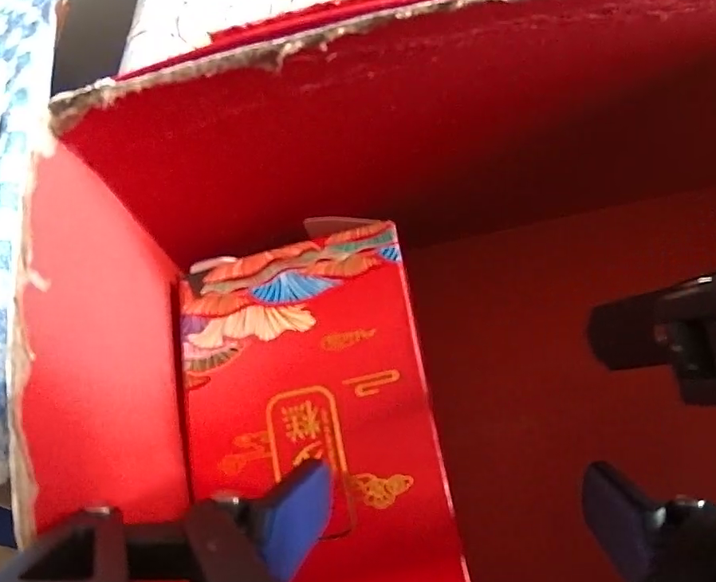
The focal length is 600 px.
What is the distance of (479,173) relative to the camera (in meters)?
0.229

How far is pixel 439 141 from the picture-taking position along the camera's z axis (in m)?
0.207

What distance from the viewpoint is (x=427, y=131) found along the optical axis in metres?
0.202

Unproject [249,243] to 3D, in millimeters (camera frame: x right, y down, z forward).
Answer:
(-46, -20, 248)

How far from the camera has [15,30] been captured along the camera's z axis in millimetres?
429

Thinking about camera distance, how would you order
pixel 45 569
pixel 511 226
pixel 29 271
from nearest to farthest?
pixel 45 569 < pixel 29 271 < pixel 511 226

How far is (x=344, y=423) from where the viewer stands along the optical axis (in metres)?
0.193

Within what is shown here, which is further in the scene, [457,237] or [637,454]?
[457,237]

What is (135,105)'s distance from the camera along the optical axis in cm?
16.9

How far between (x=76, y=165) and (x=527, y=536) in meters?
0.218

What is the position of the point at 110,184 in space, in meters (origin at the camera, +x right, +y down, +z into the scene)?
(-0.091, -0.039, 0.201)

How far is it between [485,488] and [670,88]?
0.568 feet

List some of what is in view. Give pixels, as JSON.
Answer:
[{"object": "red gift carton", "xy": [316, 402]}]

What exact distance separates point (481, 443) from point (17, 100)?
416 mm

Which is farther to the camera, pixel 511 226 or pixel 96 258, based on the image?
pixel 511 226

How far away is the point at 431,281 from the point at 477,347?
0.037 m

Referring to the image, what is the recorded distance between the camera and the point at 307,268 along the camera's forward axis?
0.221 metres

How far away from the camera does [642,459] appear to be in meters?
0.221
